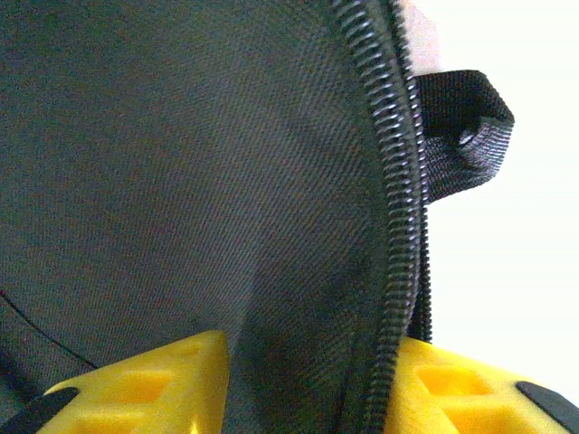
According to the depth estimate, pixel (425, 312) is eighty-four millimetres from the camera.
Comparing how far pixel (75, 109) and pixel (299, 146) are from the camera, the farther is pixel (75, 109).
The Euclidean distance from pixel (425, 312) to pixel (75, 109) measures one hundred sixteen millimetres.
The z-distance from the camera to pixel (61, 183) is one hundred nineteen millimetres.
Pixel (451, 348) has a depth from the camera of one hundred seventy-two millimetres.
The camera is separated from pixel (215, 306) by one hundred seven millimetres.
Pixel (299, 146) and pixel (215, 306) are fifty-six millimetres apart.
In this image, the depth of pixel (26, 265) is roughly one hundred thirty-six millimetres.
